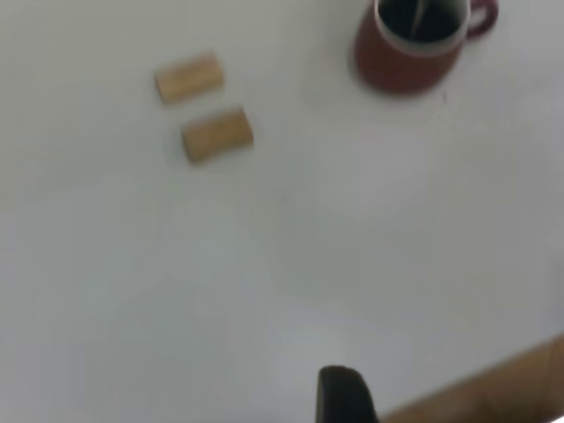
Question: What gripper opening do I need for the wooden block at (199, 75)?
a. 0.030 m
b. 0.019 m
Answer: a

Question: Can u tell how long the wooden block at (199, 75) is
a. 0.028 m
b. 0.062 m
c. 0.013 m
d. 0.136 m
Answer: b

